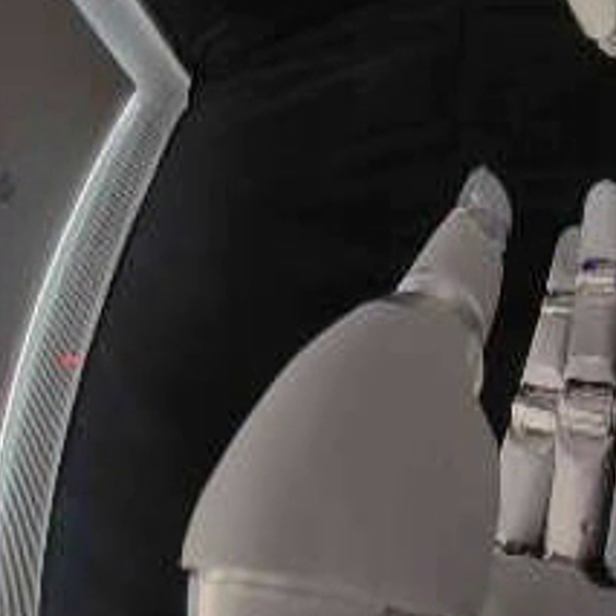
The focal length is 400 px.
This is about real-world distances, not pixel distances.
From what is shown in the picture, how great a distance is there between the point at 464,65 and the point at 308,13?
2.901ft

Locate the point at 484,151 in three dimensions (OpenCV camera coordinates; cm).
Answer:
(37.8, -29.0, 79.1)

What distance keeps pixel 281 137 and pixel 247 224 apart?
0.269 meters

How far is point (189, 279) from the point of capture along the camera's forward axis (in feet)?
4.107

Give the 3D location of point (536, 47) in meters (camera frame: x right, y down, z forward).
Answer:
(0.555, -0.576, 0.828)

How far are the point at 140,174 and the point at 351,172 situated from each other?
1059 mm

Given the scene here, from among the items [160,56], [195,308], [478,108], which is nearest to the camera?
[478,108]

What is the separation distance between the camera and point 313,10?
153.2cm

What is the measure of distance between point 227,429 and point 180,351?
30.3 centimetres

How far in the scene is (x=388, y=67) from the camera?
3.662 feet

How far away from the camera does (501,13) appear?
3.141ft

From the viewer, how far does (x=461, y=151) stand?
0.828 metres

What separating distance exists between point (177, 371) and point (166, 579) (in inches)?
17.33

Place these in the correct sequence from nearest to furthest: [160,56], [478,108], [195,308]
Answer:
1. [478,108]
2. [195,308]
3. [160,56]

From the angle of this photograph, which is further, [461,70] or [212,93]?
[212,93]

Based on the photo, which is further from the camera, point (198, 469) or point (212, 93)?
point (212, 93)

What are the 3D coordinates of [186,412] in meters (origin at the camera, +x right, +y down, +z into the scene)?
(-0.331, 0.211, 1.046)

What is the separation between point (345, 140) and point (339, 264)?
34.3 cm

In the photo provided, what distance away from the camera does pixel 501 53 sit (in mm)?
888

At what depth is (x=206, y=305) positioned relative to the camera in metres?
1.149

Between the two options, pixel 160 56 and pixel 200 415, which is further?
pixel 160 56

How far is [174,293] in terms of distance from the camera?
4.177 feet

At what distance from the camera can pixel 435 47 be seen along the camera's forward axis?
1043mm
